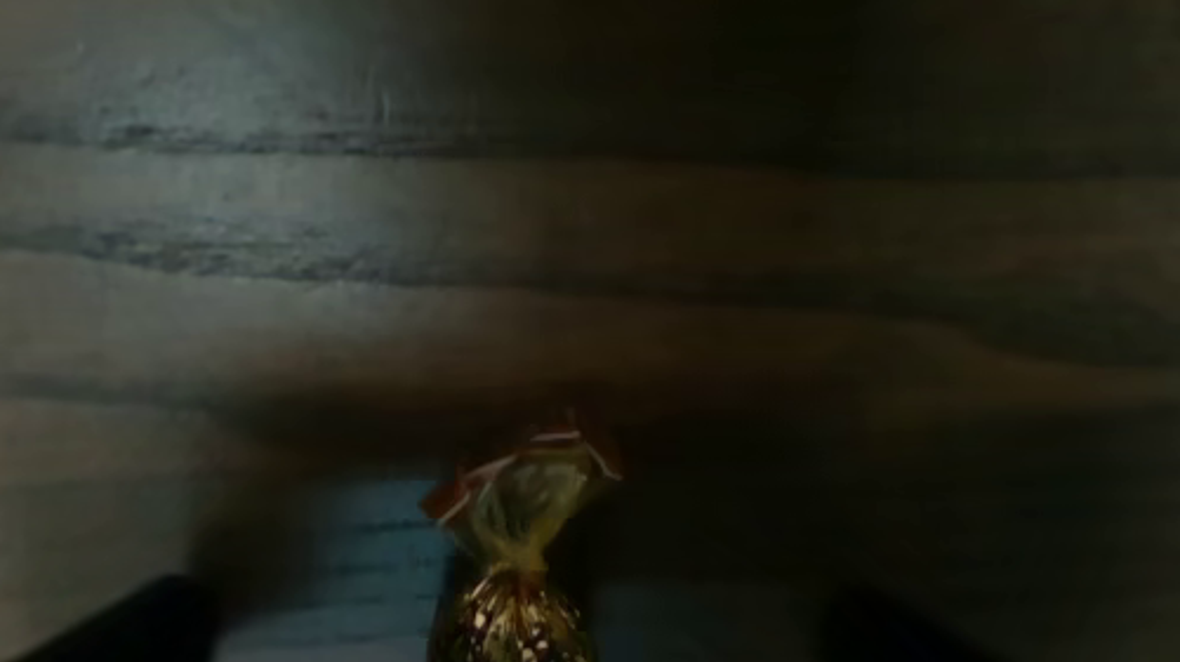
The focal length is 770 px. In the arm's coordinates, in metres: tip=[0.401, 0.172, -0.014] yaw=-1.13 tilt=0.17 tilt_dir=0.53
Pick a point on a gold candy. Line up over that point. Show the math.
Gold candy: pixel (512, 632)
Where the gripper would land: (527, 583)
Error right in the picture ≈ -0.002 m
Error up in the picture ≈ 0.003 m
Picture right, in the arm's axes = (cos(yaw), sin(yaw)) = (cos(-1.13), sin(-1.13)) = (0.427, -0.904)
Picture up, in the arm's axes = (-sin(yaw), cos(yaw)) = (0.904, 0.427)
Move = error right × picture right + error up × picture up = -0.002 × (0.427, -0.904) + 0.003 × (0.904, 0.427) = (0.002, 0.003) m
Target = tip + move = (0.401, 0.172) + (0.002, 0.003) = (0.403, 0.175) m
Distance to move = √(0.002² + 0.003²) = 0.004 m
Lined up before the move (within 0.02 m)? 0.004 < 0.02, so yes
